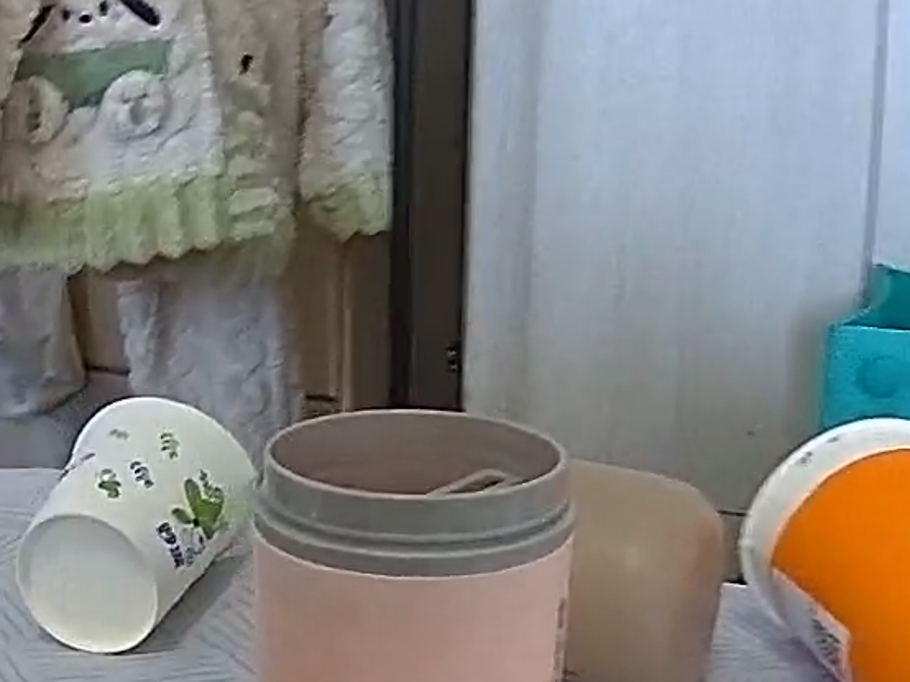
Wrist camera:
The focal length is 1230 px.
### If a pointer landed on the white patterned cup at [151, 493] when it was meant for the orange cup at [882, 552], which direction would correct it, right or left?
right

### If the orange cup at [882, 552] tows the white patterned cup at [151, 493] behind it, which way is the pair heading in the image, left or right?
right

